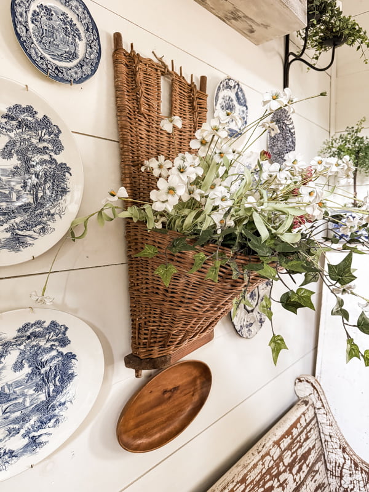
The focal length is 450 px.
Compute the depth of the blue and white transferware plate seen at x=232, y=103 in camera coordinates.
1184mm
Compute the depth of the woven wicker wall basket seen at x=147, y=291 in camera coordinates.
911mm
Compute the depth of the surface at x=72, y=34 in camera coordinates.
827mm
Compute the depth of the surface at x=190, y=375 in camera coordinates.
1116mm
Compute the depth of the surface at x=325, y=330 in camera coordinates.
1624mm
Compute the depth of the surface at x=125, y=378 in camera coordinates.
978mm
